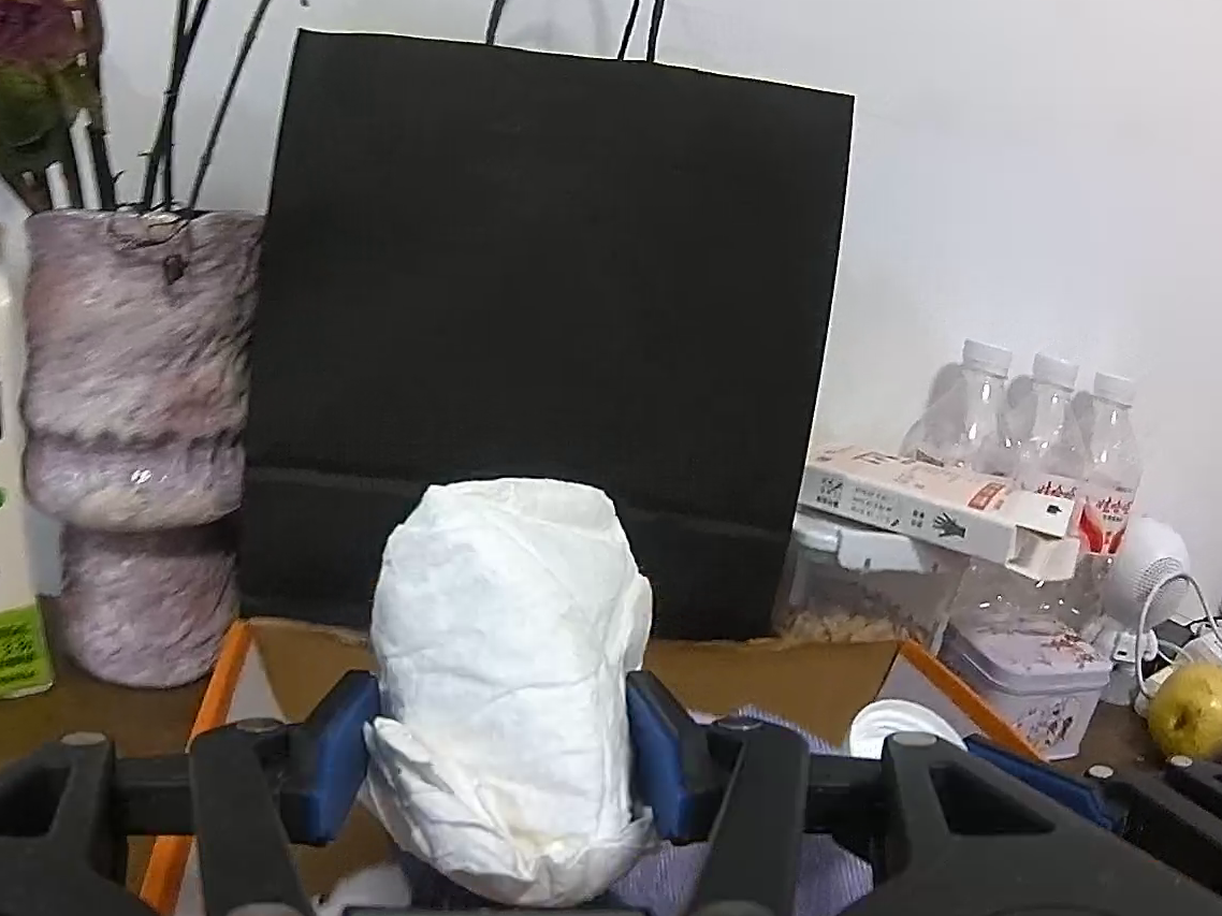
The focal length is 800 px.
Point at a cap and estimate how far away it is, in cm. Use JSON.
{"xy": [986, 357], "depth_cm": 41.2}
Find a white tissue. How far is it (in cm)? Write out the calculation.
Pixel: (514, 594)
Endpoints: (383, 692), (623, 692)
Apparent size = 623 - 383 = 240 px
Actual size: about 4.0 cm
Distance = focal length * actual size / apparent size = 800 * 4.0 / 240 = 13.3 cm
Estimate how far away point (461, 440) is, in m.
0.347
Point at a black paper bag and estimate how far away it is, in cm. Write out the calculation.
Pixel: (526, 264)
Endpoints: (256, 318), (817, 378)
Apparent size = sqrt((817 - 256)^2 + (378 - 318)^2) = 564 px
Actual size: about 24.5 cm
Distance = focal length * actual size / apparent size = 800 * 24.5 / 564 = 34.8 cm
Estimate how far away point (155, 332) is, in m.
0.318
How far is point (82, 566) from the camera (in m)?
0.363
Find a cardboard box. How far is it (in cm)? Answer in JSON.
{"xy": [968, 511], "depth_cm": 33.1}
